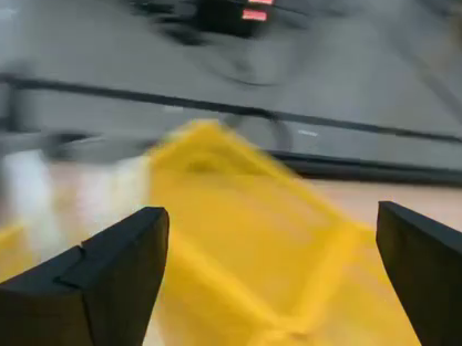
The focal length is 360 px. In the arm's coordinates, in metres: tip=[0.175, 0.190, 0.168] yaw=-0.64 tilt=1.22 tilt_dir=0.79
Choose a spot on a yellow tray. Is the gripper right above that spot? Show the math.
Yellow tray: at (276, 281)
Going straight down, the gripper lands: below the picture
Offset right in the picture: about 0.083 m
Offset up in the picture: about 0.076 m
Picture right, in the arm's axes = (cos(yaw), sin(yaw)) = (cos(-0.64), sin(-0.64)) = (0.802, -0.597)
Picture up, in the arm's axes = (-sin(yaw), cos(yaw)) = (0.597, 0.802)
Move = offset right * picture right + offset up * picture up = 0.083 * (0.802, -0.597) + 0.076 * (0.597, 0.802) = (0.112, 0.011) m
New position = tip + move = (0.175, 0.190) + (0.112, 0.011) = (0.287, 0.201) m
Distance to move = sqrt(0.112^2 + 0.011^2) = 0.113 m
Lined up (within 0.02 m)? 0.113 >= 0.02, so no
